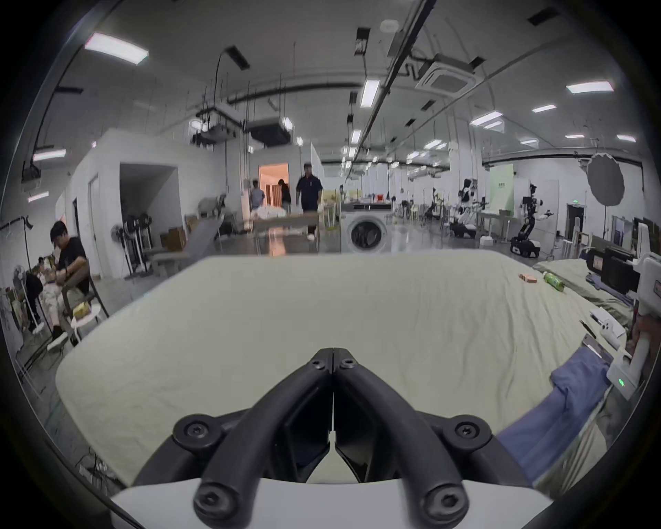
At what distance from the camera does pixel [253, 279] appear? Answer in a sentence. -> The picture puts pixel [253, 279] at a depth of 0.77 meters.
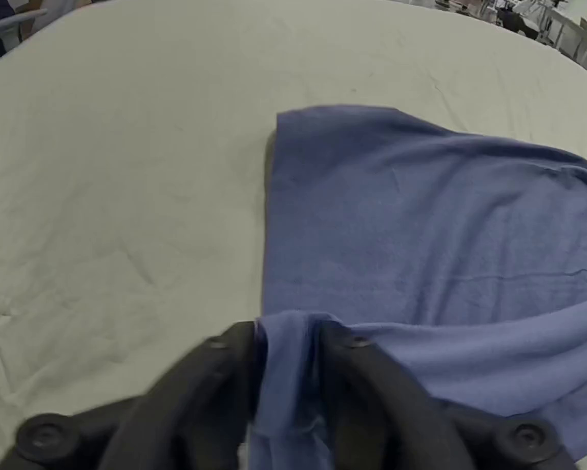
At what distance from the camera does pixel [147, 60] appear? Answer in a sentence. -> The picture puts pixel [147, 60] at a depth of 0.32 meters.
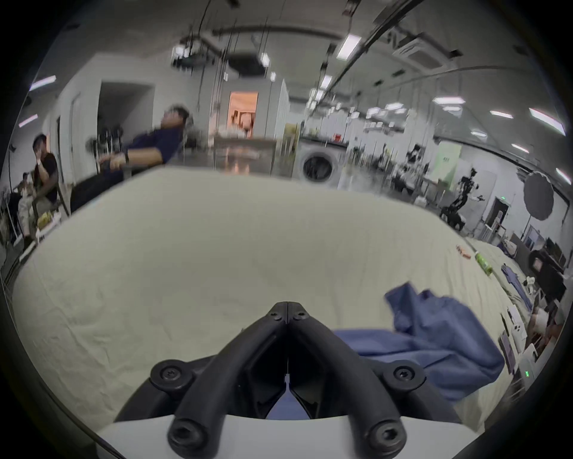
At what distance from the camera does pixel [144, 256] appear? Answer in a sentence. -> The picture puts pixel [144, 256] at a depth of 0.28 meters.
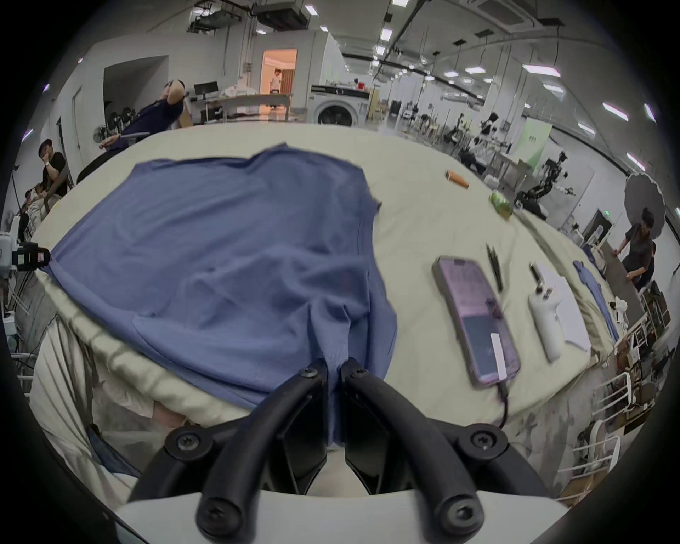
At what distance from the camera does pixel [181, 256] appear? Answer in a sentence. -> The picture puts pixel [181, 256] at a depth of 0.20 meters.
